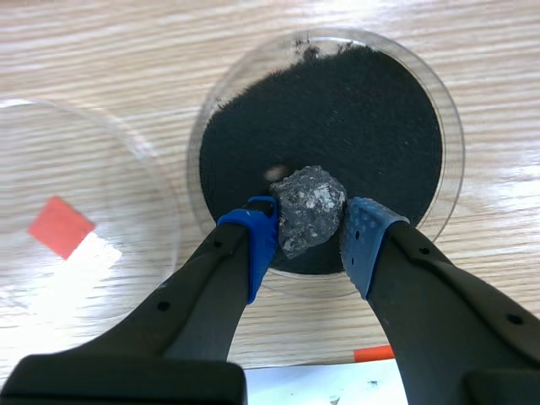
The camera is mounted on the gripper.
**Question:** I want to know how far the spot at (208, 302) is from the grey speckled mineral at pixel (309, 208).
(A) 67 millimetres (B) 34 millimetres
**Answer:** A

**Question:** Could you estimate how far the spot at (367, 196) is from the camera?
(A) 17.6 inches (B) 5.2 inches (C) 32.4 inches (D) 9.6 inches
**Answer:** B

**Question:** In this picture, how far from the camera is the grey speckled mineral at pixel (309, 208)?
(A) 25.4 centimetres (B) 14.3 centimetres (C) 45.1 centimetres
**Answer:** B

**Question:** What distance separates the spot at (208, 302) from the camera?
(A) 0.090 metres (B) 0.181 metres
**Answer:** A

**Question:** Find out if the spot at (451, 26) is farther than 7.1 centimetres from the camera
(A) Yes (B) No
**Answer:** A

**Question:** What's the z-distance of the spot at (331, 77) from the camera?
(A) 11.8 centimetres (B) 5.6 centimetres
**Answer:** A

